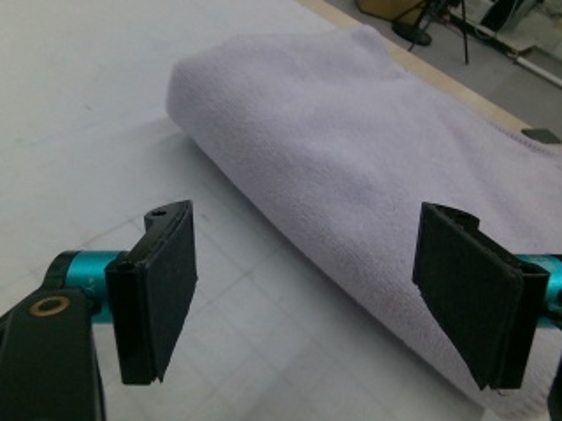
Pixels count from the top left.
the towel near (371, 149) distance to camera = 0.175 m
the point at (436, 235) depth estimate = 0.093 m
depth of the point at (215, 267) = 0.152 m
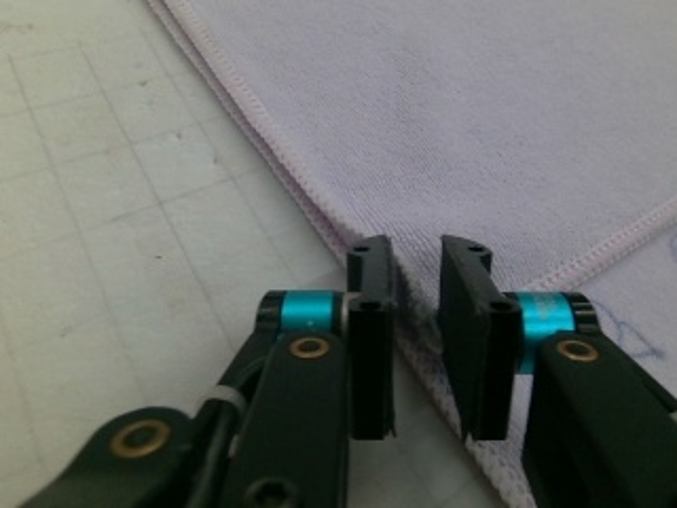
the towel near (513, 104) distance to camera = 0.161 m
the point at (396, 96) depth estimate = 0.154 m
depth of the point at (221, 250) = 0.118 m
